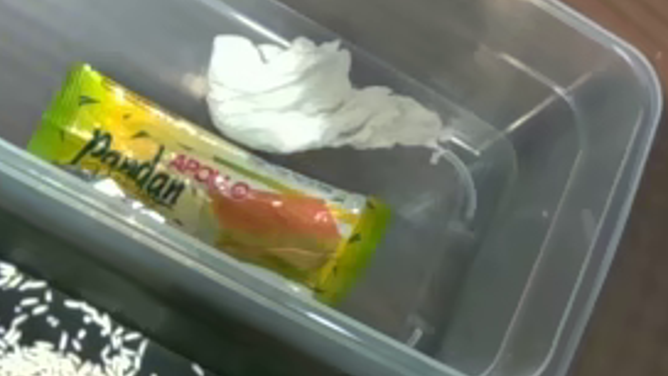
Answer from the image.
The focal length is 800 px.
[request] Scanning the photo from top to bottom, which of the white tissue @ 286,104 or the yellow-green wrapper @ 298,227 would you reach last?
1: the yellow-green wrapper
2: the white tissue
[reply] 1
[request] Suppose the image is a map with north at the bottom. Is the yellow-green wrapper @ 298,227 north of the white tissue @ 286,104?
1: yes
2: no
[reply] 1
